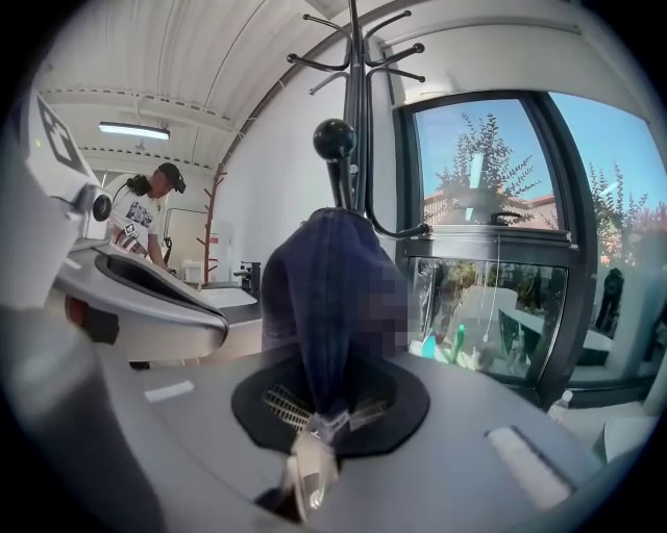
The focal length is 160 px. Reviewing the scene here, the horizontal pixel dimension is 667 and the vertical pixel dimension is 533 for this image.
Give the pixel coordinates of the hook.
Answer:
[336,136]

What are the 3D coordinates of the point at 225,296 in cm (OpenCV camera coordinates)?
(-57.7, 16.8, 72.1)

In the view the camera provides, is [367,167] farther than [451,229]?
No

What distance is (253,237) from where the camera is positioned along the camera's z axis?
3.264 feet

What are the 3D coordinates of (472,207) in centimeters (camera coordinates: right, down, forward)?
(53.7, -22.2, 48.2)

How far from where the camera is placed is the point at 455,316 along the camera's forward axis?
2.019 ft

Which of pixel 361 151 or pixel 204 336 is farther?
pixel 361 151

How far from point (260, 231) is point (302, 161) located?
1.639 feet

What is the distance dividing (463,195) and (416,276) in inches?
15.99

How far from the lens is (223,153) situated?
76.79 inches

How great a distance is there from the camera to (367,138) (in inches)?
7.04

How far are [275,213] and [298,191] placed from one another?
211 millimetres

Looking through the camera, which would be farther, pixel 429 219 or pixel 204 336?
pixel 429 219

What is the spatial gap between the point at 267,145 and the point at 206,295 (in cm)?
113.8

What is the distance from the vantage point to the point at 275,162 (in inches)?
33.87

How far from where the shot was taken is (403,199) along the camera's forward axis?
0.601m

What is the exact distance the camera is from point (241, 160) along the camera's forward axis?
140.6 cm

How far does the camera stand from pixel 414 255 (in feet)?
2.063
